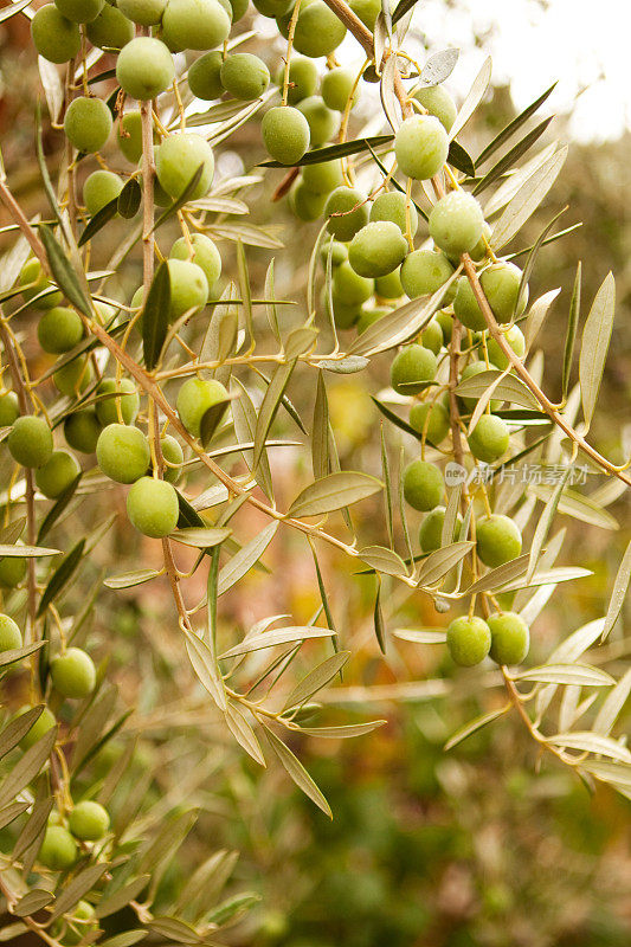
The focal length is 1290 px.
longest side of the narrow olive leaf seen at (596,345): 2 inches
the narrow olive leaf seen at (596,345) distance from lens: 18 inches
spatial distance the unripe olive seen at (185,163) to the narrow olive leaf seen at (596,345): 6 inches
